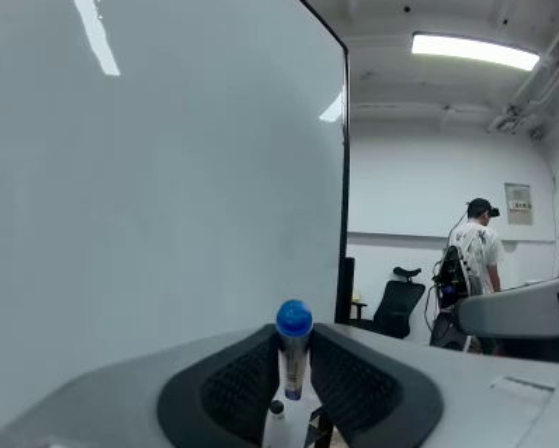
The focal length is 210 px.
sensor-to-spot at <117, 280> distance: 162 millimeters.
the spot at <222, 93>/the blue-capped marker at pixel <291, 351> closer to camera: The blue-capped marker at pixel <291, 351>.
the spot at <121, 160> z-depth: 166 millimeters.
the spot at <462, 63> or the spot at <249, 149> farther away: The spot at <462, 63>.
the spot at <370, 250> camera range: 2543 millimeters.
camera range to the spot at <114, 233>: 162 millimeters.
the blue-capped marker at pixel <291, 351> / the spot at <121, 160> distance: 205 millimeters.
